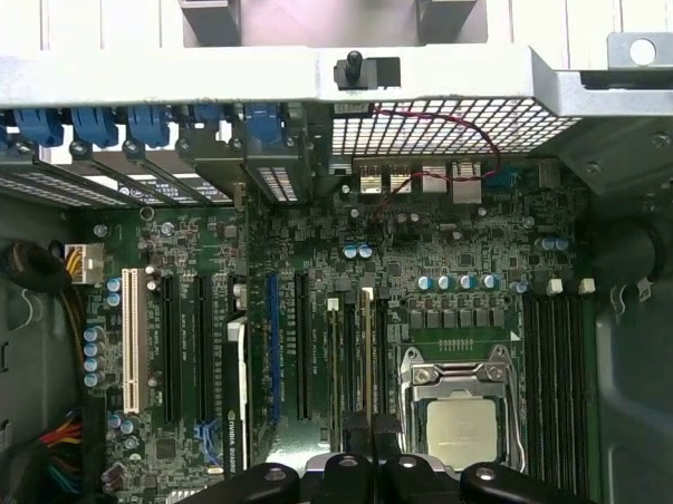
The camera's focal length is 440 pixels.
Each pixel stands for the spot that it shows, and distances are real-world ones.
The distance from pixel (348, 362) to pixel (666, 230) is 0.187m.
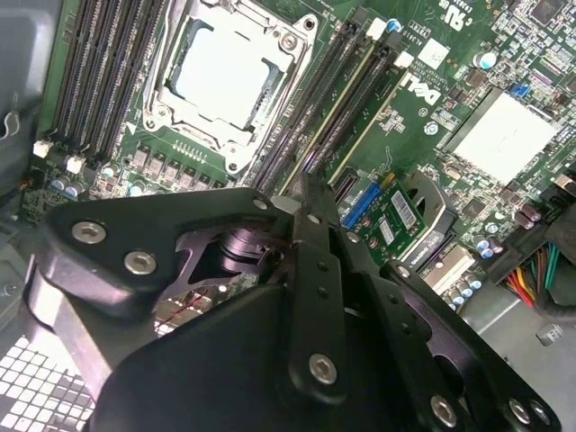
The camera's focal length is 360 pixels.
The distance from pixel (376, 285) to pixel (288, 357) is 0.044m.
